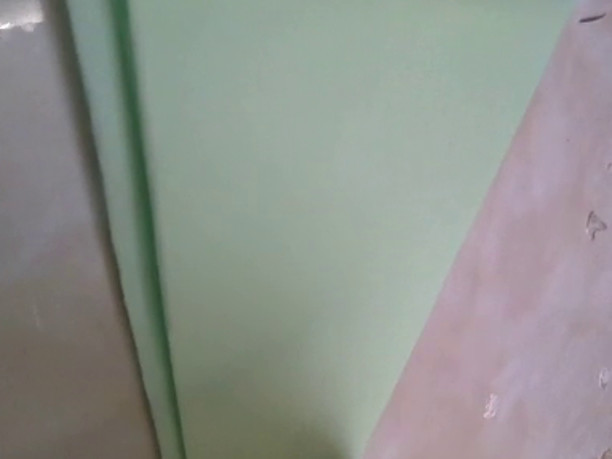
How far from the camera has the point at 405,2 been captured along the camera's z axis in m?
0.079

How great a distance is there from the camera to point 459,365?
11.0 cm

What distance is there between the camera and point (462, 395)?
11.3cm

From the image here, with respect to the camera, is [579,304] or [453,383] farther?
[579,304]

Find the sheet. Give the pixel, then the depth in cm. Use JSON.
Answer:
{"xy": [329, 170], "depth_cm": 7.7}

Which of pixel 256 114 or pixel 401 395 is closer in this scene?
pixel 256 114

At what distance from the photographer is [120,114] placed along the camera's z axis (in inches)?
2.26

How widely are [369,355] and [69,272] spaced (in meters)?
0.047

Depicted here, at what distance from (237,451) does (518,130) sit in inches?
2.71

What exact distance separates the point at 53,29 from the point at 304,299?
0.135 ft

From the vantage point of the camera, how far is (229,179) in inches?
2.64

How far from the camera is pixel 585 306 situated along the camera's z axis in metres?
0.145

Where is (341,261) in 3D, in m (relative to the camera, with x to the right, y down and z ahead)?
(0.005, 0.004, 0.082)

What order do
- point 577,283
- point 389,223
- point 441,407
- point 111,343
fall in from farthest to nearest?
point 577,283 → point 441,407 → point 389,223 → point 111,343

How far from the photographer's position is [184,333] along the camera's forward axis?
67mm

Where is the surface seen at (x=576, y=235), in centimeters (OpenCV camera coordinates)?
(5.8, 0.1, 13.2)

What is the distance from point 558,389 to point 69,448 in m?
0.121

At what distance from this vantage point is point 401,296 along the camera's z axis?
9.3 centimetres
